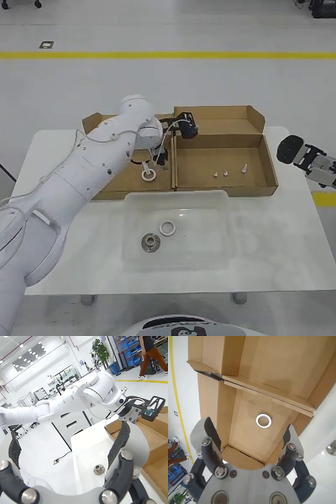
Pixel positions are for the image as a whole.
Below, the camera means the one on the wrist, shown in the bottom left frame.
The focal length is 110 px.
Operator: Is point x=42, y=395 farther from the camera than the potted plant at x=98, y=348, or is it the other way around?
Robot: Point x=42, y=395.
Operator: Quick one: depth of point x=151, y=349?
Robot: 264cm.
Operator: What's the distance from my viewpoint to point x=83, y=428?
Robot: 119cm.
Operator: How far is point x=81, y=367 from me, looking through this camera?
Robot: 622cm.
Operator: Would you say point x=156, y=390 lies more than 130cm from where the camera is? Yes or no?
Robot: Yes.
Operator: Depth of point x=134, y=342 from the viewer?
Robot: 396cm.
